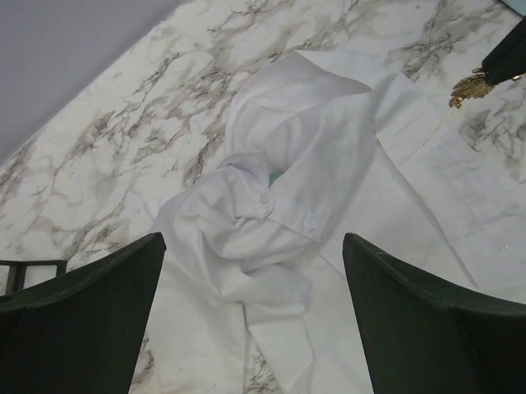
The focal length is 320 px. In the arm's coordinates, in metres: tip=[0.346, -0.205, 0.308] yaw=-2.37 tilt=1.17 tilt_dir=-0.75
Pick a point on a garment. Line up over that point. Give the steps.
Garment: pixel (333, 126)
Going straight down, the gripper lands at: (283, 276)
Gap right in the picture ≈ 0.066 m
Gap up in the picture ≈ 0.171 m
Picture right, in the arm's axes = (cos(yaw), sin(yaw)) = (cos(-2.37), sin(-2.37)) = (-0.717, -0.697)
Picture up, in the arm's axes = (-sin(yaw), cos(yaw)) = (0.697, -0.717)
Move = gap right × picture right + gap up × picture up = 0.066 × (-0.717, -0.697) + 0.171 × (0.697, -0.717) = (0.072, -0.169) m
Target = tip + move = (0.346, -0.205) + (0.072, -0.169) = (0.418, -0.374) m
Distance to move = √(0.072² + (-0.169)²) = 0.184 m
Lined up before moving (within 0.02 m)? 0.184 ≥ 0.02, so no
